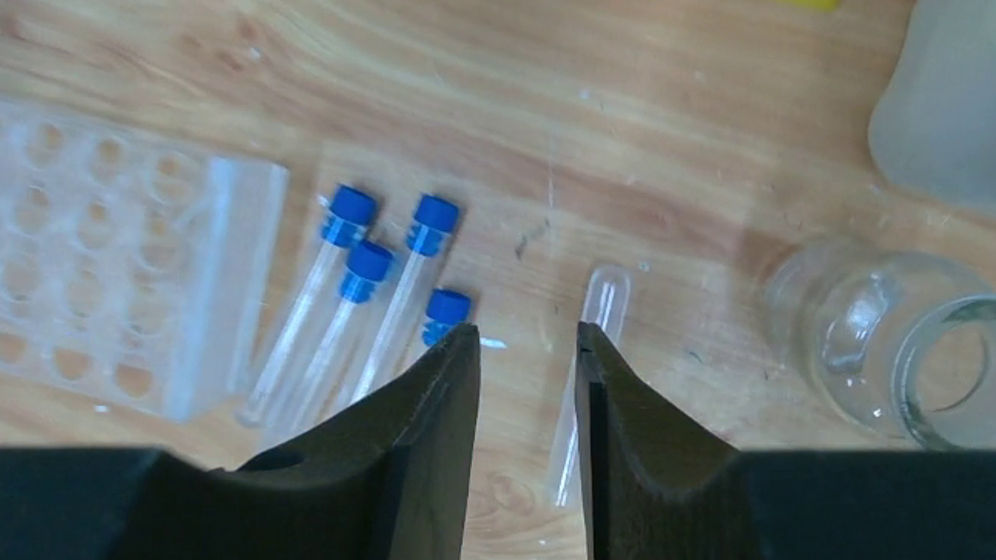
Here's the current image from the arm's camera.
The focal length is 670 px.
Input: Where does the blue cap near (353, 207) sit laterally compared with the fingertips?
Output: left by 5.5 cm
Input: Would the gripper still be short of the blue cap near (353, 207) after advancing 13 cm in the direction it points?
Output: no
